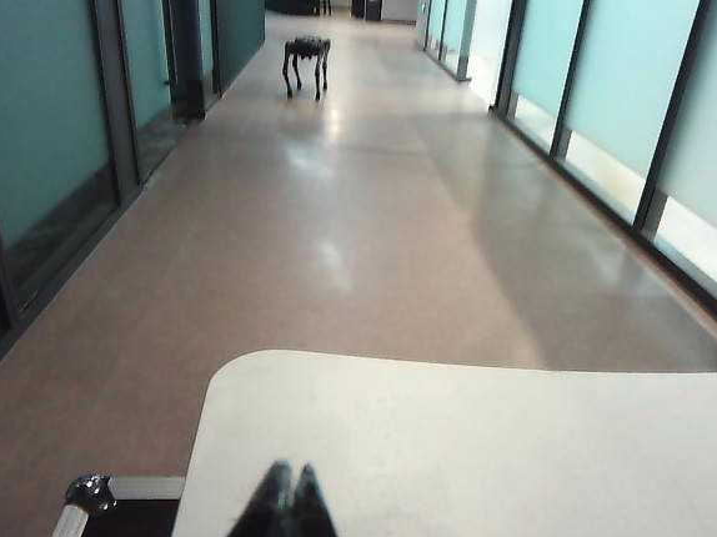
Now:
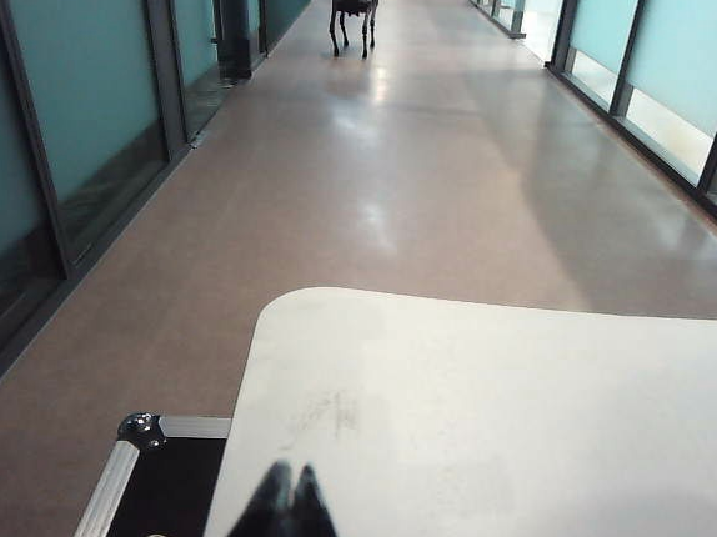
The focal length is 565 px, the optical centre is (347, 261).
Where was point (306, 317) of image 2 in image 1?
[257, 384]
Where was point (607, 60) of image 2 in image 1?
[547, 104]
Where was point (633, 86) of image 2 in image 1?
[572, 129]
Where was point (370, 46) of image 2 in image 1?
[323, 88]
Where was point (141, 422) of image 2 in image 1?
[90, 485]
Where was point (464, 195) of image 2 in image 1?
[415, 234]
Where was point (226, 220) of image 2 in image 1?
[179, 262]
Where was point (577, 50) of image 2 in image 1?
[519, 94]
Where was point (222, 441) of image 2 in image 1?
[175, 502]
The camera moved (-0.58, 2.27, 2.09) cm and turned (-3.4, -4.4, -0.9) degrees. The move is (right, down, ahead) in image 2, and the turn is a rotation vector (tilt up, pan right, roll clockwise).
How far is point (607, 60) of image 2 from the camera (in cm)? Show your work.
Match in image 1: (547, 104)
Lens distortion: small
Without the rotation = (547, 104) rotated by (3.4, 4.4, 0.9) degrees = (605, 65)
Parallax in y = 65 - 60 = 5 px, too small to triangulate
Depth: about 330.2 cm
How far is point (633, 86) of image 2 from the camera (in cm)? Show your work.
Match in image 1: (572, 129)
Lens distortion: small
Without the rotation = (572, 129) rotated by (3.4, 4.4, 0.9) degrees = (631, 92)
Parallax in y = 92 - 86 = 6 px, too small to triangulate
Depth: about 298.0 cm
